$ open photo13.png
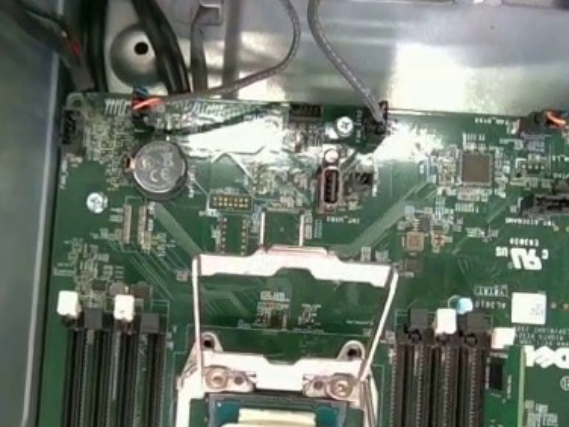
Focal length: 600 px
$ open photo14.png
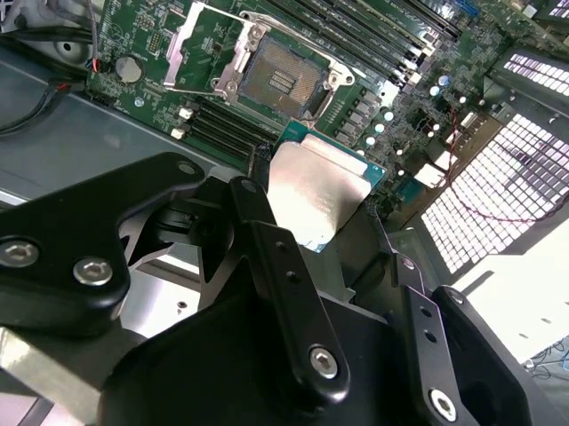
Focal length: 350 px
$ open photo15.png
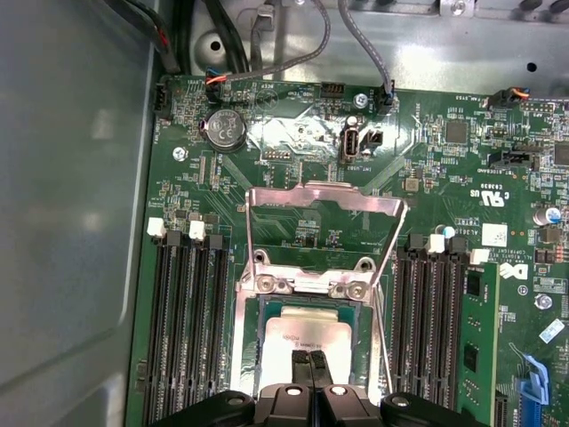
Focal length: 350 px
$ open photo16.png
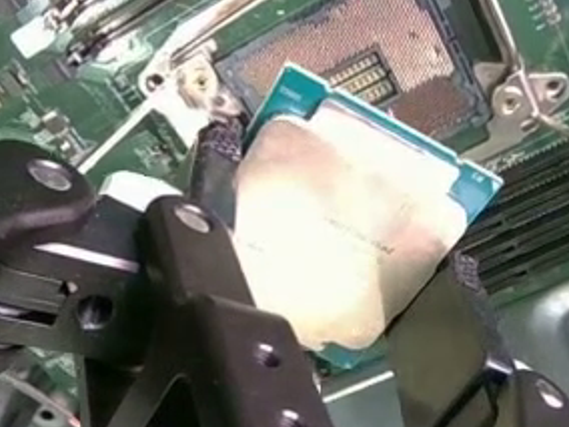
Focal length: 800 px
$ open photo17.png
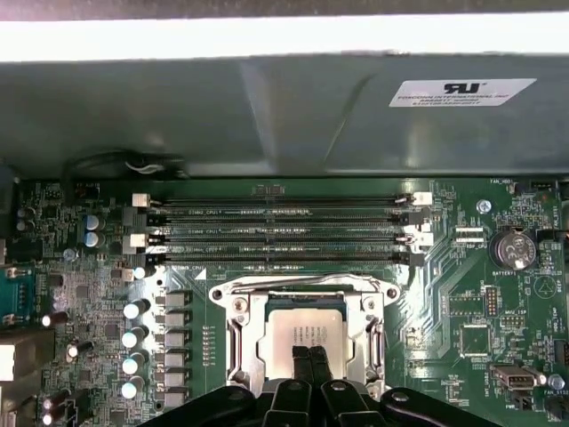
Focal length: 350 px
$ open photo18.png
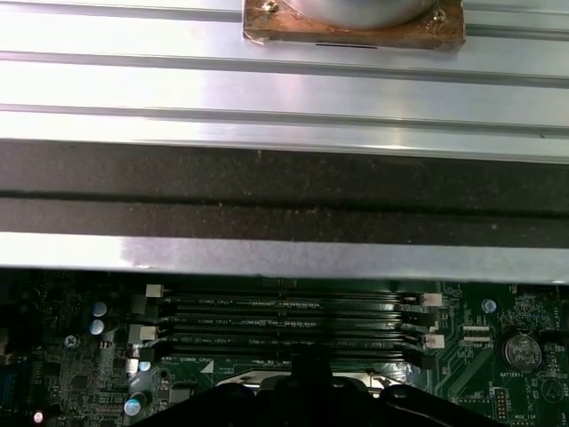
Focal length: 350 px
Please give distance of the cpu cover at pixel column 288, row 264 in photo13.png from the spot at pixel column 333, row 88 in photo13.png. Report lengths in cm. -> Around 10.7 cm
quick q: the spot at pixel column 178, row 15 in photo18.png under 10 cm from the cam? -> No
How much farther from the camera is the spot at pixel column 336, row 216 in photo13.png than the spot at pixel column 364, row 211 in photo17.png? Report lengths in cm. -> 4.5 cm
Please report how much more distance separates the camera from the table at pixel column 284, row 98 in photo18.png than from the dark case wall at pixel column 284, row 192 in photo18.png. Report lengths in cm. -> Around 19.3 cm
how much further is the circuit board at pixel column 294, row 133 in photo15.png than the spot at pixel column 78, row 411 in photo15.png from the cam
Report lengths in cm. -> Around 4.2 cm
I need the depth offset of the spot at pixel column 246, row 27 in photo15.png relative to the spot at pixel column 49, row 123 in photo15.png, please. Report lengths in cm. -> Around 9.4 cm
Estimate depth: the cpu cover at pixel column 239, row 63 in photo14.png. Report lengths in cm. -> Around 27.5 cm
